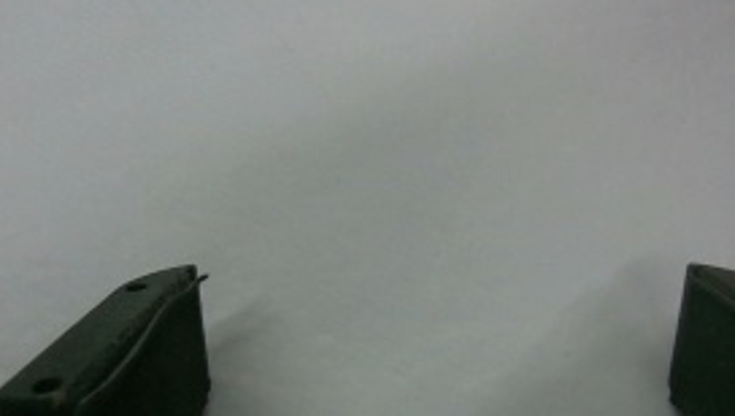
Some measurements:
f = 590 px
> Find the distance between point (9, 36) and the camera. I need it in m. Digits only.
0.143
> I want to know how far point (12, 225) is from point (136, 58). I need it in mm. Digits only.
46
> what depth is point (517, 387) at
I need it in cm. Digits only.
9.9
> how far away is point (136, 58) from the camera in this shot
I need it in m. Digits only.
0.139
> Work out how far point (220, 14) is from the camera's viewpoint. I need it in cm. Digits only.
14.5
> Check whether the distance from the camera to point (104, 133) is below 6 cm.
no
